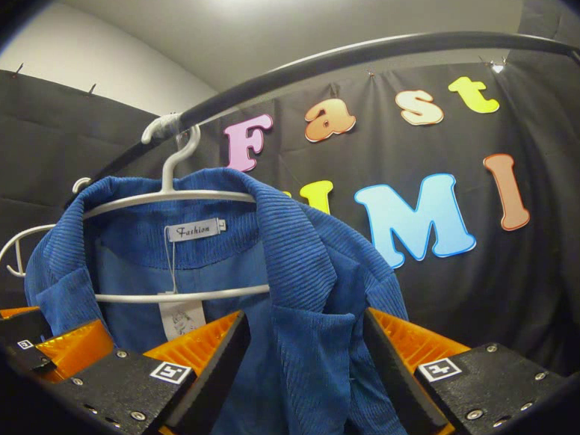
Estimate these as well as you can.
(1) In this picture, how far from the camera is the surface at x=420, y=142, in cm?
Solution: 72.0cm
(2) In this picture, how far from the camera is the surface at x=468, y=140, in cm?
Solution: 63.2cm
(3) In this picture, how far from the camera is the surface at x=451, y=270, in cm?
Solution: 56.5cm
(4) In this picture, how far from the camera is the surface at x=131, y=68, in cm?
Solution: 133.2cm
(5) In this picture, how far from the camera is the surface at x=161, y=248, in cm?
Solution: 19.5cm
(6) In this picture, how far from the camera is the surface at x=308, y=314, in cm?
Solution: 16.2cm
